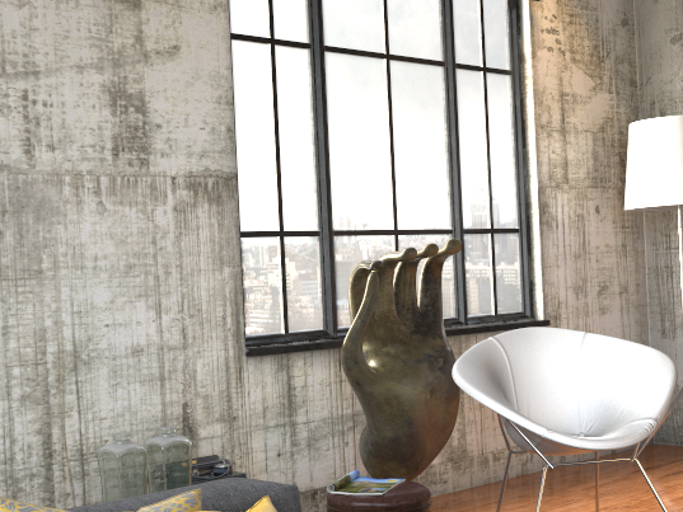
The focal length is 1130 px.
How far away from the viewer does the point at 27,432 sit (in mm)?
4862

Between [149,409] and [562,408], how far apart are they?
6.47ft

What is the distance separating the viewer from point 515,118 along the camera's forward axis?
7.50 meters

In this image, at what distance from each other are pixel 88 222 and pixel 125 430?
0.98 meters

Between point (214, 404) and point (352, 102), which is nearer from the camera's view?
point (214, 404)

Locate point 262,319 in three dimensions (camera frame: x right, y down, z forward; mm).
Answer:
(-419, 337, 5953)

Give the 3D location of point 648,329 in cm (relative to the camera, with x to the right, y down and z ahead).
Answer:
(222, 54, 831)

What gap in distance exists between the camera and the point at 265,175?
6.01 metres

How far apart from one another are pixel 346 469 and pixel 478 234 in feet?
6.12

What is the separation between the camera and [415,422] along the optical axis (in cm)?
562

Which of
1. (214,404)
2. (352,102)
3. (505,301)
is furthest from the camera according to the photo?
(505,301)

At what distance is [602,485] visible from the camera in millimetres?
6784

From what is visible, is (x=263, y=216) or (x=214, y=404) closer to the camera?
(x=214, y=404)

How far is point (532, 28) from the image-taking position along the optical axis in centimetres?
751

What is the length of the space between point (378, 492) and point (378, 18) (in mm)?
3263

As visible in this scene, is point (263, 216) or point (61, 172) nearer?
point (61, 172)

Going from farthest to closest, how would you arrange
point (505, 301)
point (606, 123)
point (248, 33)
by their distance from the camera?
point (606, 123) > point (505, 301) > point (248, 33)

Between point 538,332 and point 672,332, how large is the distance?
3.02 metres

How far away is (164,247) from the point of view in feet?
17.8

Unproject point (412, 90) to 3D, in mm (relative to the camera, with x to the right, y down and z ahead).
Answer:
(425, -993, 6845)

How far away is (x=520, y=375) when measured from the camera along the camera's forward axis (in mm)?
5400

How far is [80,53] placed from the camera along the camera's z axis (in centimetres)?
514

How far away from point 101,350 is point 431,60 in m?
2.95
